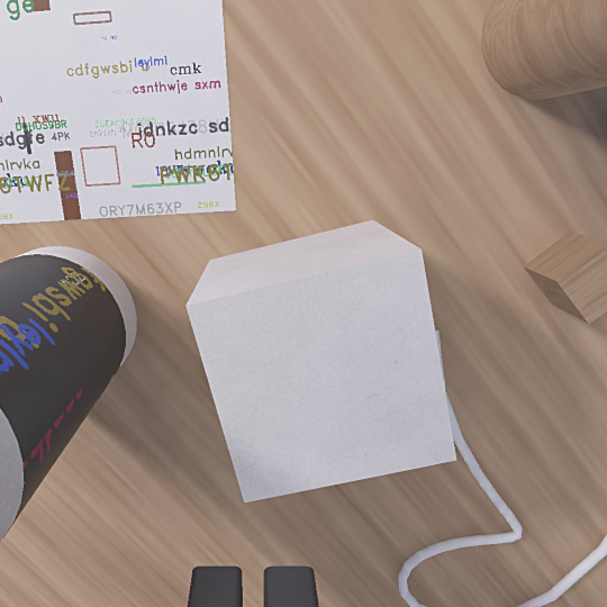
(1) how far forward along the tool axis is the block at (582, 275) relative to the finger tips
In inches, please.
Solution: Roughly 2.4 in.
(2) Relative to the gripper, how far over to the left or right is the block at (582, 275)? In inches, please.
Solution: Right: 3.7 in.
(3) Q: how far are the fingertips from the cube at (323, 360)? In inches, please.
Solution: Roughly 2.0 in.
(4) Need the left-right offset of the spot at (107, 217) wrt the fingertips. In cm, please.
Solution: Left: 4.7 cm.
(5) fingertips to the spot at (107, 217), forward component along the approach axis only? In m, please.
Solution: Roughly 0.084 m.
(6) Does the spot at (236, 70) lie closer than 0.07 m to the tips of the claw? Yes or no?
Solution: No.
